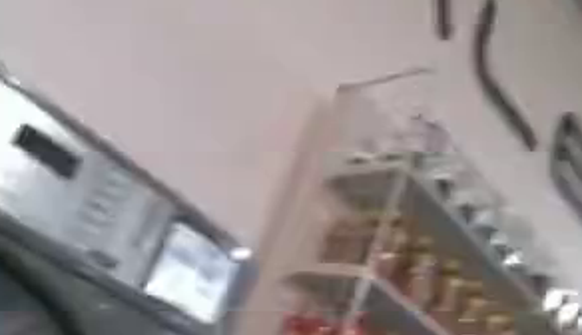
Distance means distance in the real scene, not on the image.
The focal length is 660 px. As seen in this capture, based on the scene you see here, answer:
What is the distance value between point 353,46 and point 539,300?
109.0cm

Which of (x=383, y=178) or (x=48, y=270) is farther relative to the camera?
(x=383, y=178)

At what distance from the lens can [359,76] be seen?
2359 mm

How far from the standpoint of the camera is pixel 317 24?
2229mm

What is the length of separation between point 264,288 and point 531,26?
2060mm

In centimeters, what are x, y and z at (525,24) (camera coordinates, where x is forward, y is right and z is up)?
(324.0, 104.3, 63.1)

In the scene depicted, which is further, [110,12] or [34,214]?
[110,12]

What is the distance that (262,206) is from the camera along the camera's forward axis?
1.977m

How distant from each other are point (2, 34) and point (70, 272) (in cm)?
104.9

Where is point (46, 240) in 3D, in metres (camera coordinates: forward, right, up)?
(0.589, -0.227, -0.067)

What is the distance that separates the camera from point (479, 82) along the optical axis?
2.921 meters

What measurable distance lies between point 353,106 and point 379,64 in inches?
14.77

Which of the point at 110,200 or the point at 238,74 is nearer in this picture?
the point at 110,200

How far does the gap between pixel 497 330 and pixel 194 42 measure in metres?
1.361

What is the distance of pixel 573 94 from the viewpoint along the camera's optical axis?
3.555m

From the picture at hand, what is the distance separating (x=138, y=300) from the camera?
648mm

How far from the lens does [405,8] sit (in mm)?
2583

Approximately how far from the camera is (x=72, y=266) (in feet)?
1.983

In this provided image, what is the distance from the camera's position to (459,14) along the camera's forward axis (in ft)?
9.320

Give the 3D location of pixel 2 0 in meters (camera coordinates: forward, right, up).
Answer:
(1.476, -0.655, 0.379)

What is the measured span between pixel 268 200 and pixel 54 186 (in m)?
1.404
